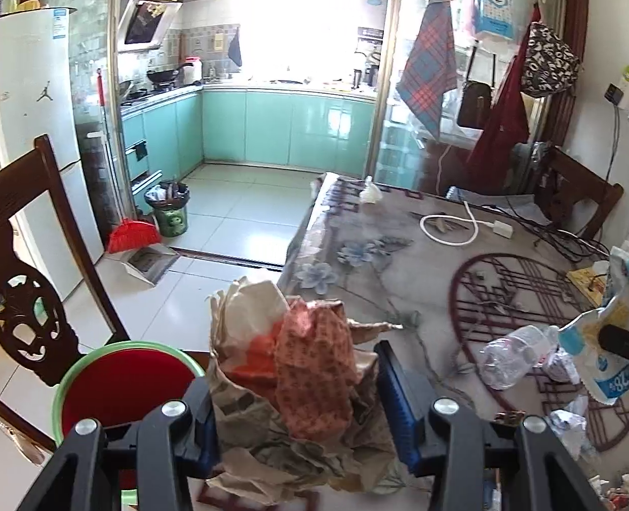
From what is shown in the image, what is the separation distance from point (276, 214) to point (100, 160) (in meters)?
1.183

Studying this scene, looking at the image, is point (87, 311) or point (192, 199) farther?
point (192, 199)

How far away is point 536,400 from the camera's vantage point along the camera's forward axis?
0.933 ft

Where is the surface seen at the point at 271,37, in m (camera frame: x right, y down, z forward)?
(-0.406, -2.115, 2.467)

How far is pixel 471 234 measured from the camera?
23.54 inches

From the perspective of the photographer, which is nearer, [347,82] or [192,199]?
[192,199]

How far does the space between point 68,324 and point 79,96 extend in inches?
54.39

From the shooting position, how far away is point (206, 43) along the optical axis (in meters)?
2.523

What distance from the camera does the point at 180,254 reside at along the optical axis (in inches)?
64.65

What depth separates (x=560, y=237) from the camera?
66.5 cm

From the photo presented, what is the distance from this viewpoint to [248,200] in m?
2.218

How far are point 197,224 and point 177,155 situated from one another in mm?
791

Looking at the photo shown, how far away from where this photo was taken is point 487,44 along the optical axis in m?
0.770

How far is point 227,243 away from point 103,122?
3.248ft

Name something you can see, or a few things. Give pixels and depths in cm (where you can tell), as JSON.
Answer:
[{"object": "wooden chair", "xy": [4, 275]}, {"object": "big crumpled paper wad", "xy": [292, 382], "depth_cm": 8.2}, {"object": "crushed clear bottle", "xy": [516, 356]}]

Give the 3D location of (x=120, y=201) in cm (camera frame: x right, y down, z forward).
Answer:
(-102.7, -29.6, 141.5)

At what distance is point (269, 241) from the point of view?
1.816m

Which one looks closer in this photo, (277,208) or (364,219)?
(364,219)
